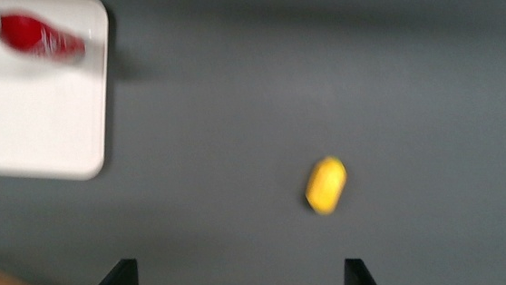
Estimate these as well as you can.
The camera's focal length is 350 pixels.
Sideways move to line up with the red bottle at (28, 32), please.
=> Roughly 0.258 meters to the left for the red bottle at (28, 32).
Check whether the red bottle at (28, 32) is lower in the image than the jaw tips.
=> No.
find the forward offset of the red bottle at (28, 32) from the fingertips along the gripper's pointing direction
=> 0.266 meters or so.
